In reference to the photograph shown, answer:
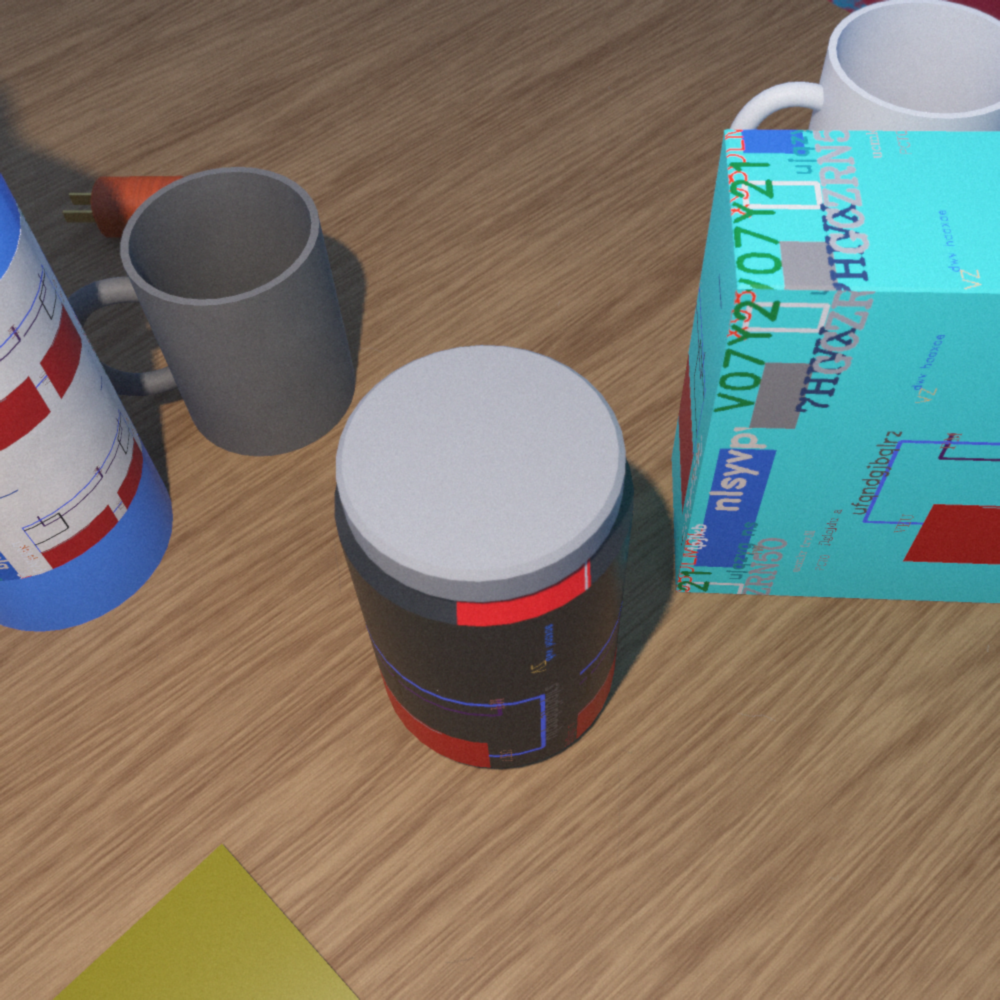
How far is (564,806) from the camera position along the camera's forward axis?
37.4cm

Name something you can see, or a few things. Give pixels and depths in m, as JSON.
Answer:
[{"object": "mug", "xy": [247, 344], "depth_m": 0.405}]

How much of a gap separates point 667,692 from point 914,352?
0.158m

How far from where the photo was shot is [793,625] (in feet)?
1.341

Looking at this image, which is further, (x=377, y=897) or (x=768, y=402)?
(x=377, y=897)

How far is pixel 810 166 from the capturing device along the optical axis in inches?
12.02

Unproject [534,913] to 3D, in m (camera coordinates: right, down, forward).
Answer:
(0.011, 0.136, 0.355)

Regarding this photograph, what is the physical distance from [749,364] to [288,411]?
208 mm

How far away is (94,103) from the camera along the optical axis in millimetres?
602

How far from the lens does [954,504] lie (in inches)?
14.06

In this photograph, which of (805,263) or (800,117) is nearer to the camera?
(805,263)

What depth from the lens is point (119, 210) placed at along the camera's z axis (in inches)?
20.44

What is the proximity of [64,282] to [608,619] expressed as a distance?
34.6 cm

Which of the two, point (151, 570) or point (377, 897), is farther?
point (151, 570)

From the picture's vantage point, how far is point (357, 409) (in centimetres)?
30.3

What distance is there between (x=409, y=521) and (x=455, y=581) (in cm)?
2.1

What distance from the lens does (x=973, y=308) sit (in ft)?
0.925

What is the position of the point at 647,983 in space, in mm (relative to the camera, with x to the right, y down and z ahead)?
(47, 153, 342)
